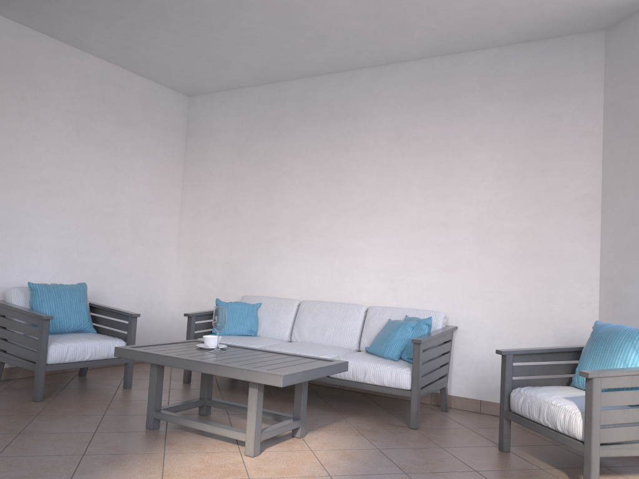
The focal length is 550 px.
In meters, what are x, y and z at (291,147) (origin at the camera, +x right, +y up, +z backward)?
(-0.28, 0.90, -5.40)

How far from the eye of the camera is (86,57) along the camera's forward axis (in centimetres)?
506

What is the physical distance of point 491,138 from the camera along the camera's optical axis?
4.41 metres

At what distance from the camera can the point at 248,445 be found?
2.96 meters

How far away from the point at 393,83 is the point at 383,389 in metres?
2.66

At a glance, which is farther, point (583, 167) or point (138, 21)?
point (138, 21)

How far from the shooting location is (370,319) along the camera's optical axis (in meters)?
4.55

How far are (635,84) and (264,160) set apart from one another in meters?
3.26

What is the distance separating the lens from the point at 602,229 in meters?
3.94

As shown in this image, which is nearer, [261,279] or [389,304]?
[389,304]

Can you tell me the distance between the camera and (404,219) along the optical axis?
4.73 meters

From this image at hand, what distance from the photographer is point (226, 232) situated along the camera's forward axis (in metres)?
5.73

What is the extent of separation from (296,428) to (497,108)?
2.88 m

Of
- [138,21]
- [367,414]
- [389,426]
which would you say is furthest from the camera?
[138,21]

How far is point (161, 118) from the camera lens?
584cm

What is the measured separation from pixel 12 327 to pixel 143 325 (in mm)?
1649

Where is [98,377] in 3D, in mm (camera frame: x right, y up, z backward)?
(-1912, -1195, -4784)

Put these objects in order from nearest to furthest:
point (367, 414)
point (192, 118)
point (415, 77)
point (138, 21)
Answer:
point (367, 414) → point (138, 21) → point (415, 77) → point (192, 118)

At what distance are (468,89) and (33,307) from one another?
3861mm

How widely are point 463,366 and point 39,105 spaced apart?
4113mm

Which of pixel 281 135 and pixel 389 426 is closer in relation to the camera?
pixel 389 426

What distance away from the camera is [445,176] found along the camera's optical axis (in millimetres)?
4573

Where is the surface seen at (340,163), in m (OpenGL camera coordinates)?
(0.19, 0.70, -5.10)
